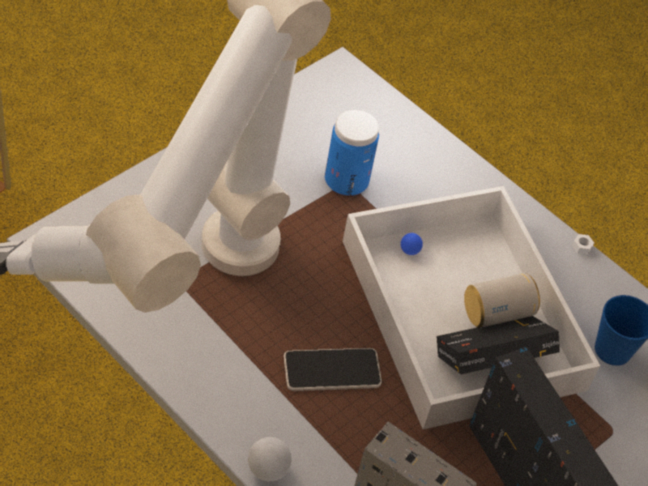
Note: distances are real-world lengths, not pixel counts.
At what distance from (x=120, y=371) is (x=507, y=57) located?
168.2cm

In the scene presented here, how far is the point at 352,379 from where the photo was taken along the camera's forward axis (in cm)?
208.8

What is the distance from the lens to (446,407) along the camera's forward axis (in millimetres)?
2020

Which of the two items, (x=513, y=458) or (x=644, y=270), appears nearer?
(x=513, y=458)

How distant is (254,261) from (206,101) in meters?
0.518

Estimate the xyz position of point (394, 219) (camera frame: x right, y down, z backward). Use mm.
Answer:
(126, -42, -2265)

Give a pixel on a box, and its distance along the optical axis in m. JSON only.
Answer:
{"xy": [496, 343], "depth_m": 2.074}

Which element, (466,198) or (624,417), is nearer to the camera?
(624,417)

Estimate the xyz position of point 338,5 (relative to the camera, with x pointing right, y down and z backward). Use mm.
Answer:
(46, -768, -4124)

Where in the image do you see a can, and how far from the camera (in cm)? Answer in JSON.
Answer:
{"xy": [501, 300], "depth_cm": 212.2}

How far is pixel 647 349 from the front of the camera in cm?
220.8

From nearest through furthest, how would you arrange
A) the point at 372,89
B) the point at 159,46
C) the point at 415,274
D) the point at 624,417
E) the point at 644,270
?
the point at 624,417, the point at 415,274, the point at 372,89, the point at 644,270, the point at 159,46

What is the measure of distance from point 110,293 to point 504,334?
662mm

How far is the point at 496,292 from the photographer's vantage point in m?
2.125

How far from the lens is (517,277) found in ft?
7.064

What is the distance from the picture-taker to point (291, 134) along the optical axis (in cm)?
243.4

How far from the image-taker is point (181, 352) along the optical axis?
209.3 centimetres

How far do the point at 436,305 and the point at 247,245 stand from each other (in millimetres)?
343

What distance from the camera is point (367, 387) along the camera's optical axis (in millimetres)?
2087
